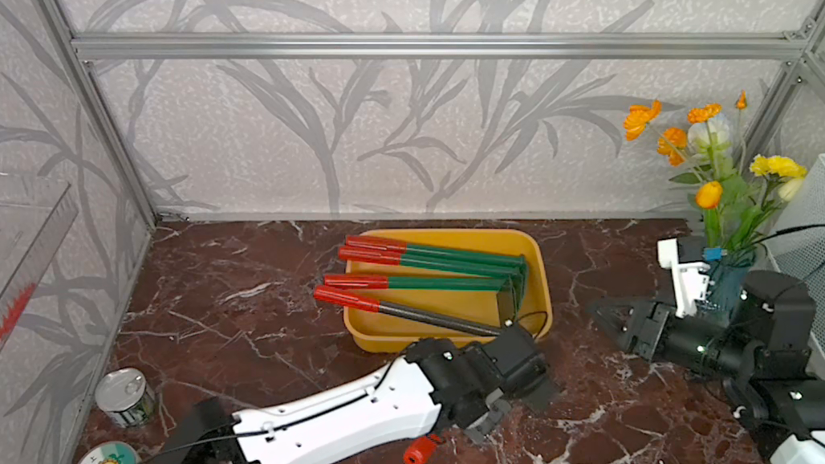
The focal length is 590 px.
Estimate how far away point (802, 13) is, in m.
0.942
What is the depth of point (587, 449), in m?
0.920
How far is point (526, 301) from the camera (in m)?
1.068
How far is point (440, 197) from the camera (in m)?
1.243
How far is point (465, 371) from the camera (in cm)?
56.9
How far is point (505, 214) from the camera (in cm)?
126.0
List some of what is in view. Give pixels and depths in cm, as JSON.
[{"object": "upright metal tin can", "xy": [123, 393], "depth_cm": 91.5}, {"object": "orange yellow artificial flowers", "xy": [737, 197], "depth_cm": 89.0}]
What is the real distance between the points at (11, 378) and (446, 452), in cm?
64.8
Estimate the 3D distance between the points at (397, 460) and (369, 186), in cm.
56.4
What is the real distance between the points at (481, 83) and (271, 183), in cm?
47.0
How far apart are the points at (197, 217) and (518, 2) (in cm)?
76.6
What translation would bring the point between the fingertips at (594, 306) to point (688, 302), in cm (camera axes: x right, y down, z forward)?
8.3, -0.9, -7.1
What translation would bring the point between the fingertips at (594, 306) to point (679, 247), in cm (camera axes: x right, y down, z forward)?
7.4, -7.0, -6.9
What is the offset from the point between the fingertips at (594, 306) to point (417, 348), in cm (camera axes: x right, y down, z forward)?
-22.3, 3.1, -16.1
